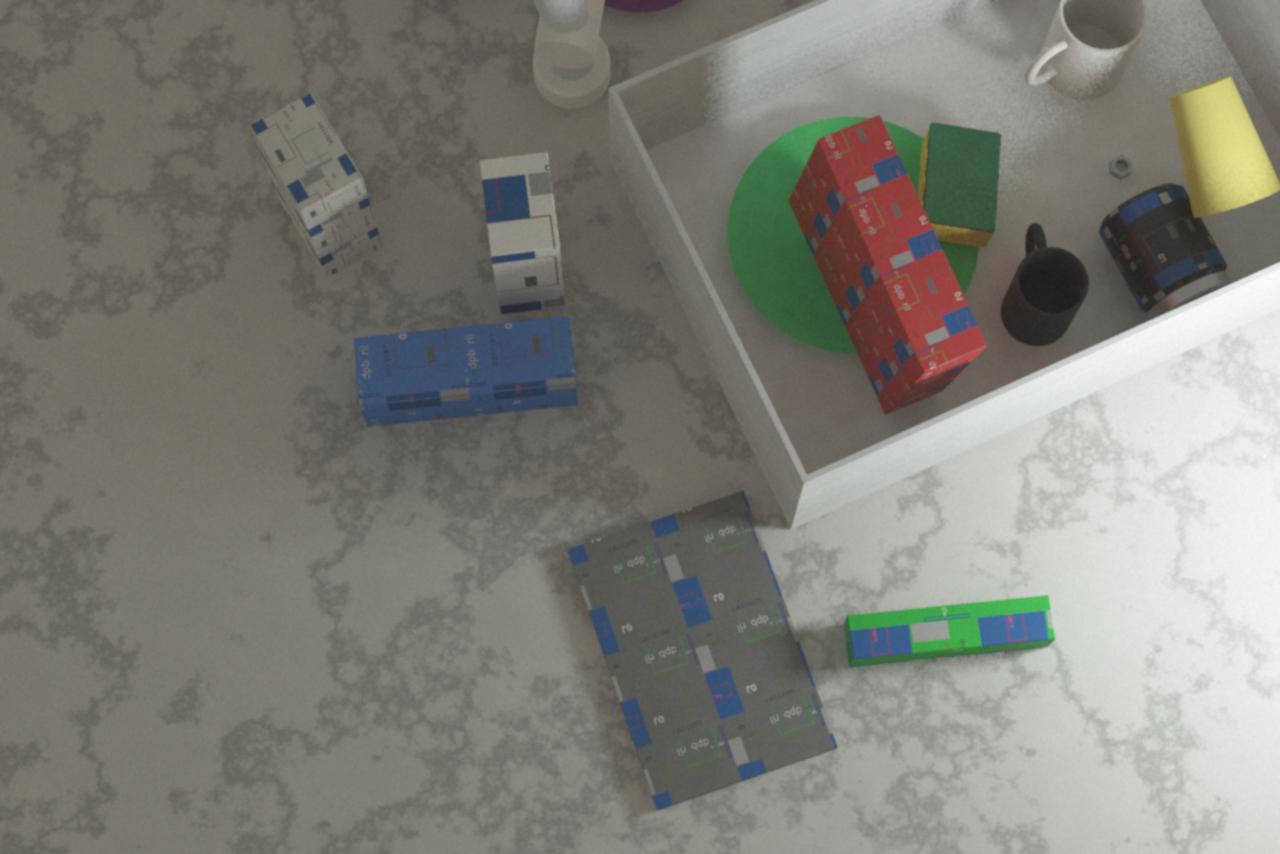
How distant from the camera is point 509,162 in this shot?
2.081m

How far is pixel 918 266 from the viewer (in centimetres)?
201.1

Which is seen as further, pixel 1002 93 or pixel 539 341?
pixel 1002 93

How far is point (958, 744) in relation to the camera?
6.905 ft

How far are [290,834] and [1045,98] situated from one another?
3.262 ft

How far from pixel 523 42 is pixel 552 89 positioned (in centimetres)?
7.8

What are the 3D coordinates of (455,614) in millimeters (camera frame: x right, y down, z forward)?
(-168, 170, 2136)

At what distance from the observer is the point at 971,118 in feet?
7.433

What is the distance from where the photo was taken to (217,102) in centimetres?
227.2

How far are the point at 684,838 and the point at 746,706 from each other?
0.423 feet

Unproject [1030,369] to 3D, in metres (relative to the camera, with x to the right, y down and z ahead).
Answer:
(0.365, -0.054, 2.197)

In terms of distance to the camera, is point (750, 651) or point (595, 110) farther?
point (595, 110)

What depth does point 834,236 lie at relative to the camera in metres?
2.098

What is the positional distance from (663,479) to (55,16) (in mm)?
754

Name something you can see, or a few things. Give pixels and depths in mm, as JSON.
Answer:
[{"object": "box", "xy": [465, 371], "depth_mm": 2124}]

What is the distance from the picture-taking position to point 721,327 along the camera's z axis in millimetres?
2057

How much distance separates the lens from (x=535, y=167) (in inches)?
81.86
